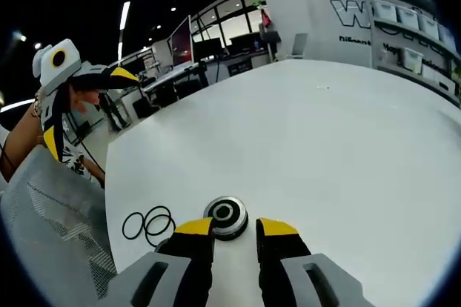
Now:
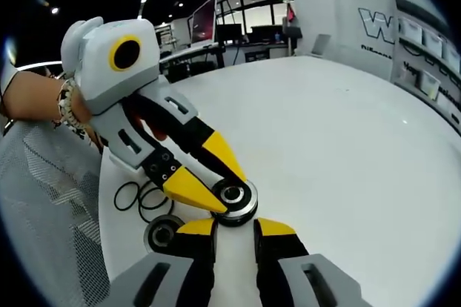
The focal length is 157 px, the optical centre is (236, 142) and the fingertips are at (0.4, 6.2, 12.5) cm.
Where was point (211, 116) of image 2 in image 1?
[201, 138]
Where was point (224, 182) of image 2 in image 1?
[216, 201]
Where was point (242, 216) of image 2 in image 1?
[234, 230]
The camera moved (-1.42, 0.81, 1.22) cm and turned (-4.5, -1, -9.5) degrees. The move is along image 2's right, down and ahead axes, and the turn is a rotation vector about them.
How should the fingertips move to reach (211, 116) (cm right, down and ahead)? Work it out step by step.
In image 1: (201, 138)
Lens distortion: small
With the camera's turn undone = (201, 138) rotated by (4.5, 1, 9.5) degrees = (206, 120)
Shift in x = 206 − 211 = -5 px, too small to triangulate
Depth ≈ 27.5 cm
Right of the camera = (x − centre x) × depth ÷ focal length = (211 − 236) × 27.5 ÷ 157 = -4.4 cm
Down from the camera = (y − centre y) × depth ÷ focal length = (116 − 142) × 27.5 ÷ 157 = -4.6 cm
From the fingertips = (right, down, depth) − fingertips = (-4.4, -4.6, 27.5) − (0.4, 6.2, 12.5) = (-4.8, -10.8, 15.0) cm
Is that point where the fingertips would close? no
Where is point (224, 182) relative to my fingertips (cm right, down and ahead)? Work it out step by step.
In image 1: (216, 201)
Lens distortion: too large to triangulate
Depth ≈ 13.3 cm
Right of the camera = (x − centre x) × depth ÷ focal length = (224 − 236) × 13.3 ÷ 157 = -1.0 cm
Down from the camera = (y − centre y) × depth ÷ focal length = (182 − 142) × 13.3 ÷ 157 = 3.4 cm
From the fingertips = (right, down, depth) − fingertips = (-1.0, 3.4, 13.3) − (0.4, 6.2, 12.5) = (-1.4, -2.8, 0.8) cm
Is that point where the fingertips would close? no
